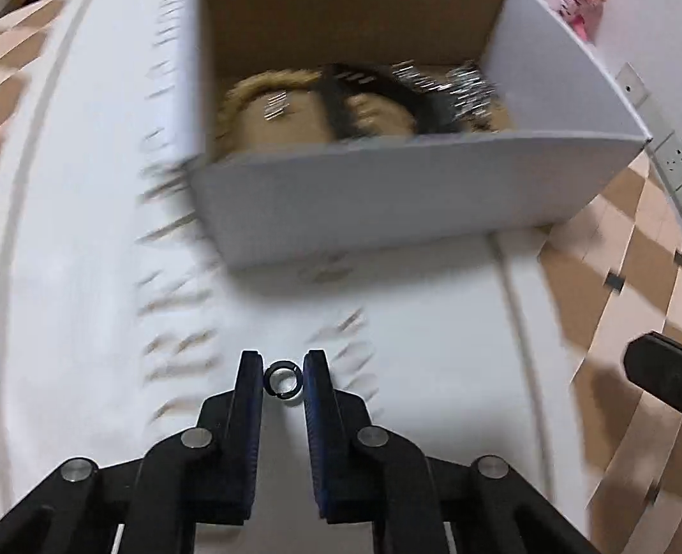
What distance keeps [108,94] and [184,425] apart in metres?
0.18

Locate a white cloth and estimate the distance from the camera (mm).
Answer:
[73,337], 128 mm

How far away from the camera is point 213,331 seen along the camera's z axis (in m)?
0.14

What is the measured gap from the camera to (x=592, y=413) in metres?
0.15

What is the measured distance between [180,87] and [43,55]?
0.22m

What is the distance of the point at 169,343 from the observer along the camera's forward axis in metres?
0.14

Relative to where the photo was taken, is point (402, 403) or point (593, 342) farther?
point (593, 342)

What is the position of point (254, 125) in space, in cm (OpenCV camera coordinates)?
(-4.0, -7.3, 17.5)

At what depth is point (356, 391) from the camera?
0.14 m

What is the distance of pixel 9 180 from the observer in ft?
0.48

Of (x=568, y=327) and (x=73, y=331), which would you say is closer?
(x=73, y=331)

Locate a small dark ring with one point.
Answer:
[282, 380]

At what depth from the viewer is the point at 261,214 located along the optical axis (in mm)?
112

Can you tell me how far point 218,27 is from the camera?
15.6 centimetres

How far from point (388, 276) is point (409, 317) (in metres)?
0.02

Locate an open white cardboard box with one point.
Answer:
(405, 203)

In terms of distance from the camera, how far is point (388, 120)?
0.604 ft

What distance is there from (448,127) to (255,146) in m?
0.09

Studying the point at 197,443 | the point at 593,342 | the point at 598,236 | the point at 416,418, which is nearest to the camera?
the point at 197,443

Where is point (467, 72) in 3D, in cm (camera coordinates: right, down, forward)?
(8.3, -12.3, 20.9)

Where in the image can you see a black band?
(341, 108)
